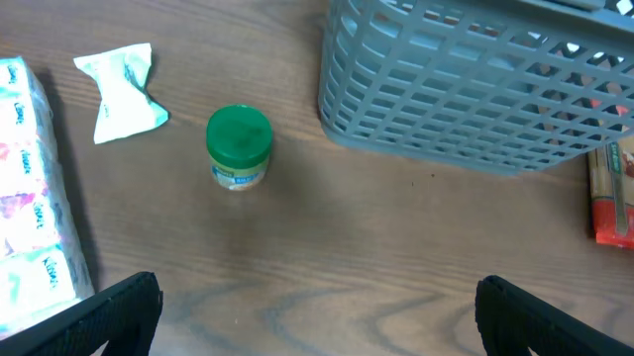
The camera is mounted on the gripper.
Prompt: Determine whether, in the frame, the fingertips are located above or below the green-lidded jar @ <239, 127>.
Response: below

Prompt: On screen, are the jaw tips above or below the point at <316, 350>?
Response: above

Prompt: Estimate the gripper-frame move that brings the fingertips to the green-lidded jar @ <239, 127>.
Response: left by 81 mm, down by 24 mm and forward by 245 mm

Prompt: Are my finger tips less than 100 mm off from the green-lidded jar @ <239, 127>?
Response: no

